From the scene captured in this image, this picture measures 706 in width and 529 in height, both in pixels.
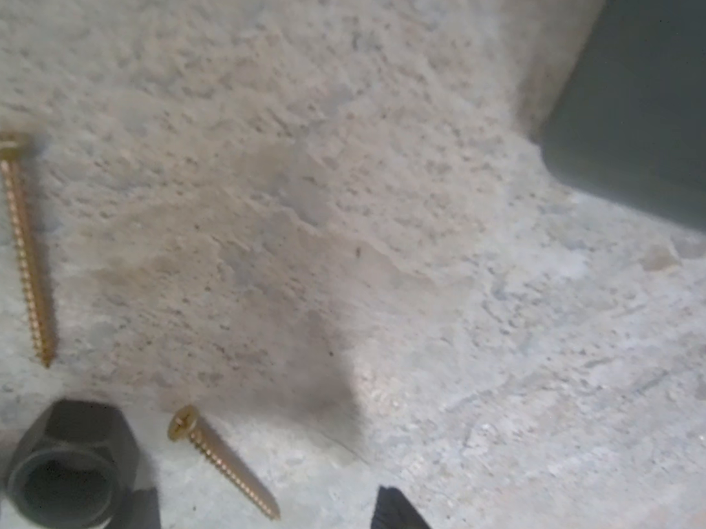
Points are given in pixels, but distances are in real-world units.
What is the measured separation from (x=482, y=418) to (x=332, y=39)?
0.289 ft

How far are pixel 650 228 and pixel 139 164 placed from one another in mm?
105

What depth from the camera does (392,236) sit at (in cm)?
8.8

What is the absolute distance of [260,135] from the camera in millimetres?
72

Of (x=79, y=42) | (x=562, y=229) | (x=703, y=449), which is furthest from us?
(x=703, y=449)

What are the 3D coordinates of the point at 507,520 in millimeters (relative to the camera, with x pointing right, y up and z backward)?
(41, -67, -132)

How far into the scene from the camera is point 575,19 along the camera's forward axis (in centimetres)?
8.2

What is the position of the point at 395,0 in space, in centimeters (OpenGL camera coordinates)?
(0.6, 3.9, -7.2)

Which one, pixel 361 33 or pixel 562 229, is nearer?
pixel 361 33

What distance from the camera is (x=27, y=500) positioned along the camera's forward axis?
0.071m

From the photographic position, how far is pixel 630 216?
10.4 cm

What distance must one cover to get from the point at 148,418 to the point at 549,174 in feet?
0.304

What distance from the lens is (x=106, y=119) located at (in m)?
0.063

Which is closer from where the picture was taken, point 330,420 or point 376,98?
point 376,98

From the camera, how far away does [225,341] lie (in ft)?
0.275

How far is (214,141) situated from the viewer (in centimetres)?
7.0

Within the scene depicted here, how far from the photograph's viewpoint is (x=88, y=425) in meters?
0.075

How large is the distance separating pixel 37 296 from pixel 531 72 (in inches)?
3.72

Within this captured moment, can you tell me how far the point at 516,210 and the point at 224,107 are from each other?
0.198 ft

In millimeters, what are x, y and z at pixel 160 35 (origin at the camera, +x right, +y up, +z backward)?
(-30, 33, -62)

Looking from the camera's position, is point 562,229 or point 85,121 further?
point 562,229

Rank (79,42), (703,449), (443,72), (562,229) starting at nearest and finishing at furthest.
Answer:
(79,42)
(443,72)
(562,229)
(703,449)

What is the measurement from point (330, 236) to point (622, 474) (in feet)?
0.370
